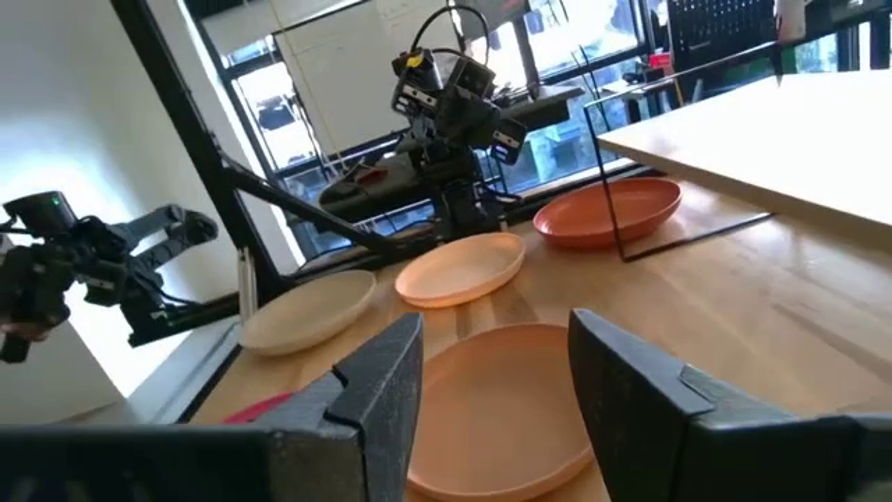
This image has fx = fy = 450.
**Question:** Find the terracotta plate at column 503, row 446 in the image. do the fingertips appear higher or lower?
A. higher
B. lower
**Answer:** A

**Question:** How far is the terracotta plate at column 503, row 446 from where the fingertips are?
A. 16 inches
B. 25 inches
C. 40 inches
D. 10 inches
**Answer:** D

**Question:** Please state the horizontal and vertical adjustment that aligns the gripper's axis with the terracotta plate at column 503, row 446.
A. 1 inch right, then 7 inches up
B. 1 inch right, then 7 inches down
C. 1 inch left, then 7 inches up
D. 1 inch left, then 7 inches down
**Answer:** B

